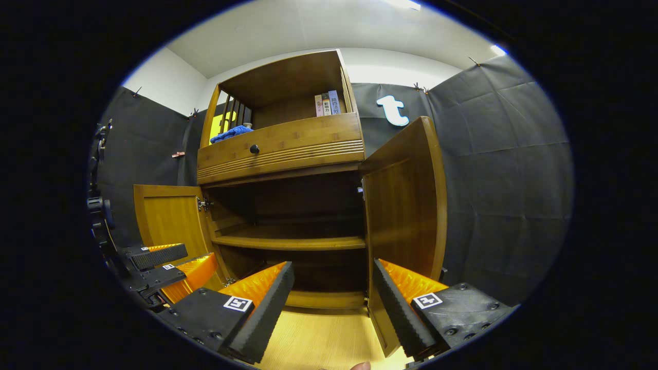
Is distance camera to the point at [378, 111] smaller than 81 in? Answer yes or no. Yes
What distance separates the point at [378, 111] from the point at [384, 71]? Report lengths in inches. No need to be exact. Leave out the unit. 21
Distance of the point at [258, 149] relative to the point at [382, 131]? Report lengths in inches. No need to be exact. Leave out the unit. 31
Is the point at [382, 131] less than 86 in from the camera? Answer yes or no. Yes
